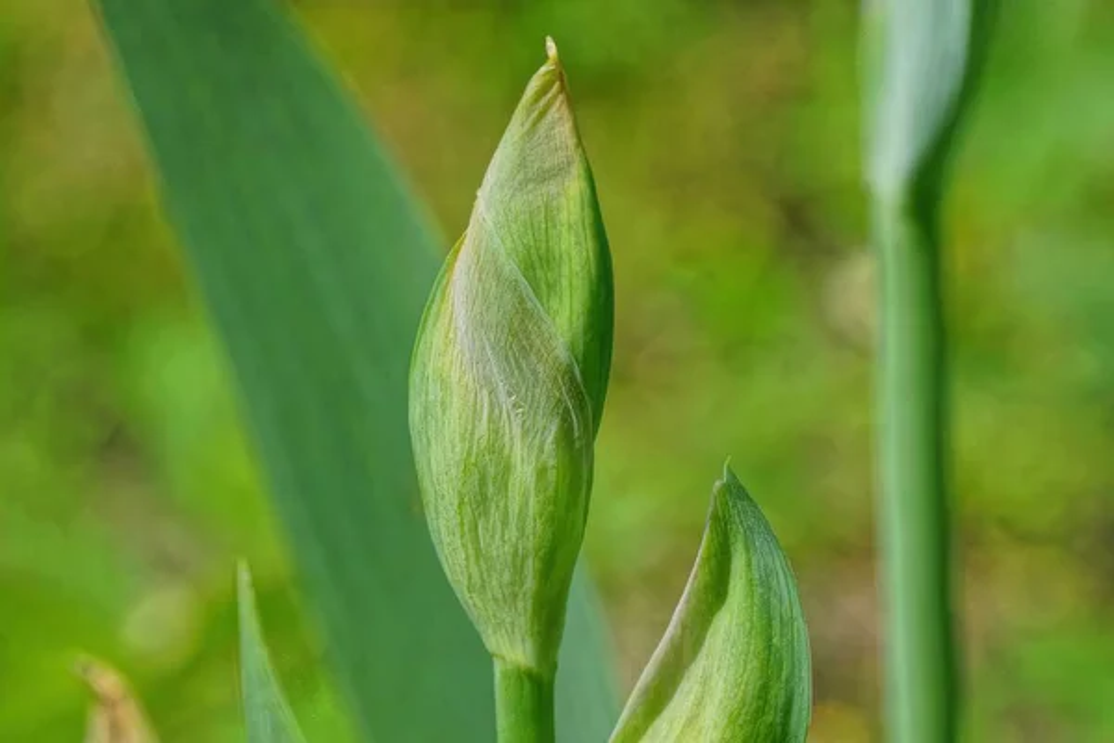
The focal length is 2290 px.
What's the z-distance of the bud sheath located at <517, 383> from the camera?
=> roughly 22.7cm
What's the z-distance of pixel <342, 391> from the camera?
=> roughly 28.9cm
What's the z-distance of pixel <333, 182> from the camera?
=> roughly 28.9cm
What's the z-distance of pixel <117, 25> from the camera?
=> roughly 26.6cm
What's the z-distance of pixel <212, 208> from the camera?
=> roughly 27.8cm
